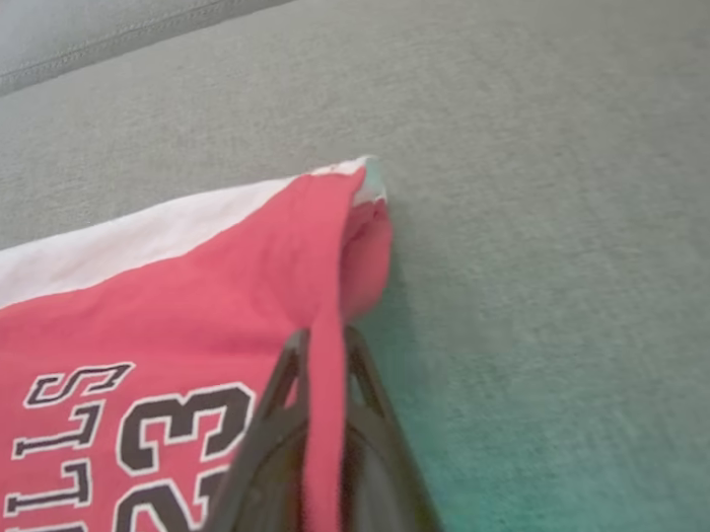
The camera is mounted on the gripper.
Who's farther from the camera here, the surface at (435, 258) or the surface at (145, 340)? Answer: The surface at (435, 258).
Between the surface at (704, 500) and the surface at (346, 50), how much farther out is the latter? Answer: 14.4 centimetres.
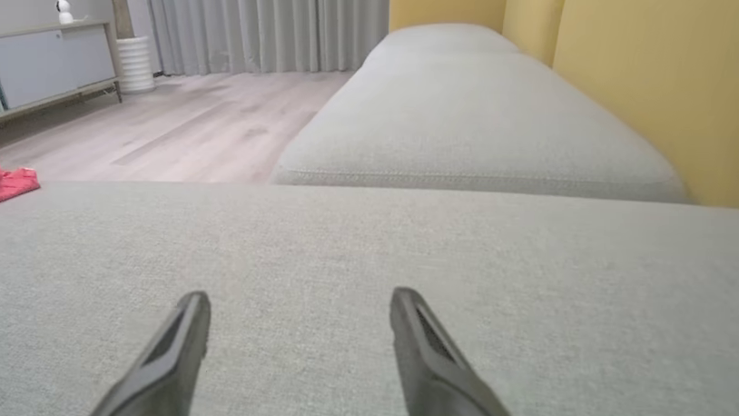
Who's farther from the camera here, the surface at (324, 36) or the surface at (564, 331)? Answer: The surface at (324, 36).
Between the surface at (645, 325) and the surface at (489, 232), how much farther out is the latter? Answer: 9.8 centimetres.
